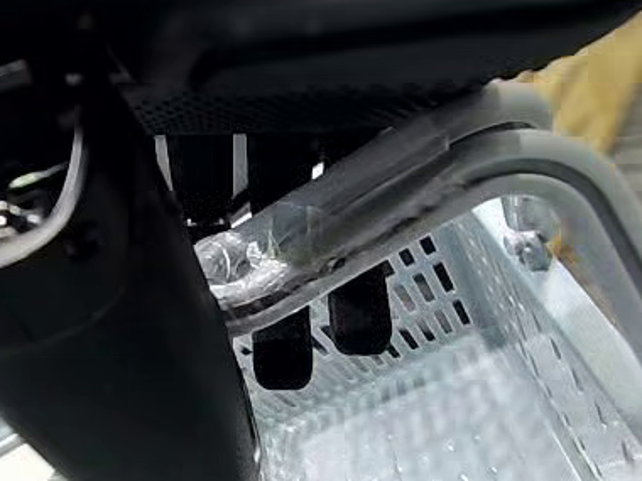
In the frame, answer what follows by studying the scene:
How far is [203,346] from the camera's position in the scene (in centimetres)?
6.5

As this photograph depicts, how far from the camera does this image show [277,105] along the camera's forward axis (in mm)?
71

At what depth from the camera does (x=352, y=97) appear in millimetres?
71

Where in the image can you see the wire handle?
[406,213]

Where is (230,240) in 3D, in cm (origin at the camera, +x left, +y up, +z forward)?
(1.7, 0.0, 9.2)

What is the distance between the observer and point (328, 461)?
36.5cm

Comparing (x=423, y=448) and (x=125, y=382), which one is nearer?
(x=125, y=382)

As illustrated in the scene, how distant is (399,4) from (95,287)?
1.65 inches

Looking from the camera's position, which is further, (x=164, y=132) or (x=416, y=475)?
(x=416, y=475)

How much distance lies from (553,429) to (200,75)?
0.33 m

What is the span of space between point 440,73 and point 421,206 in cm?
3.1

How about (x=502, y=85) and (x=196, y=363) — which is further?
(x=502, y=85)

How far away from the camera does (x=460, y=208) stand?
3.78 inches

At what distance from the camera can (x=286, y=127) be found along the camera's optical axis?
0.265 ft

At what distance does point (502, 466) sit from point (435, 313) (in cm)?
10.8

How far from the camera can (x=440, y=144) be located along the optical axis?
0.09 metres

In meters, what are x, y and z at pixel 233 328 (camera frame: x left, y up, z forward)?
(0.016, -0.016, 0.092)

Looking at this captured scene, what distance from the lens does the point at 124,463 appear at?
64mm
